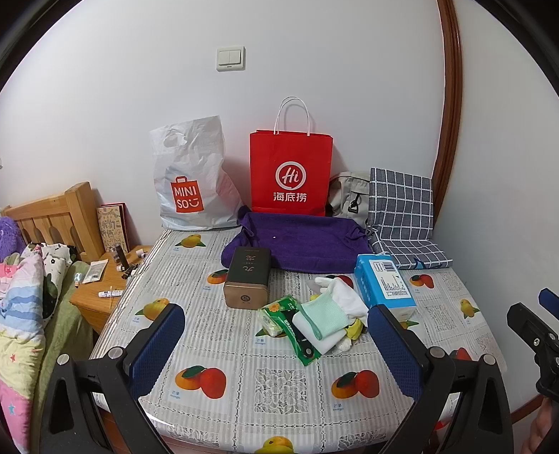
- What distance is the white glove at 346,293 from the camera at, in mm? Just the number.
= 348
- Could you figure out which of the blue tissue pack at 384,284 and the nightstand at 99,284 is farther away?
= nightstand
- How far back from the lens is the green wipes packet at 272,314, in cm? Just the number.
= 35.4
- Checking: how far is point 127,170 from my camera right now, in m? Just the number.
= 0.681
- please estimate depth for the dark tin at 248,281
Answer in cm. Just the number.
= 38.0
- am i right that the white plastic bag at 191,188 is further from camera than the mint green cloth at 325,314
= yes
